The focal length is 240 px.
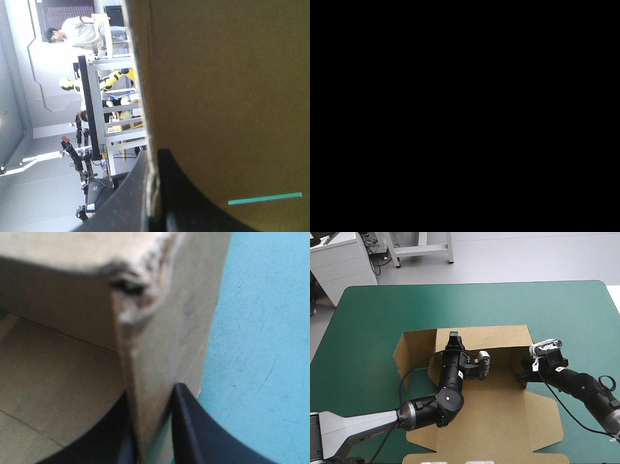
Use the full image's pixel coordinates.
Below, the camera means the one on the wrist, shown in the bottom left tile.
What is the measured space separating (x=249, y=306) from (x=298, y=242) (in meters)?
0.122

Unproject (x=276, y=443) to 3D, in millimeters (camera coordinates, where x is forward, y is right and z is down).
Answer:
(200, 101, 89)

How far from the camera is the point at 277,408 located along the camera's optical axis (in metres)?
0.213

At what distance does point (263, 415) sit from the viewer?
21.2 cm

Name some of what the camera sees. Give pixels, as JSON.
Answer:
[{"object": "base panel", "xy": [49, 392]}]

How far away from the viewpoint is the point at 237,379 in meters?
0.231

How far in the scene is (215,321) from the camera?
0.876 ft

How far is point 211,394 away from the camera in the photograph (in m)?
0.227

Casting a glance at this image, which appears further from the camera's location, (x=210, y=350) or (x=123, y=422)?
(x=210, y=350)

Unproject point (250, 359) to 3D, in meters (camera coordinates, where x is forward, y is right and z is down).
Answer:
(0.239, 0.096, 0.023)

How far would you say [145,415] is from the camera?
0.090 meters

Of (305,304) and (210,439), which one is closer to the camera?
(210,439)

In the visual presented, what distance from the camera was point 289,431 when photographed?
20.3cm

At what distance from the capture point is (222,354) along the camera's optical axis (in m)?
0.246

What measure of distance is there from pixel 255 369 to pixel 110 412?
0.185 meters

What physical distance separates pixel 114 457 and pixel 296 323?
25.2 centimetres

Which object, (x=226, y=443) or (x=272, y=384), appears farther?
(x=272, y=384)
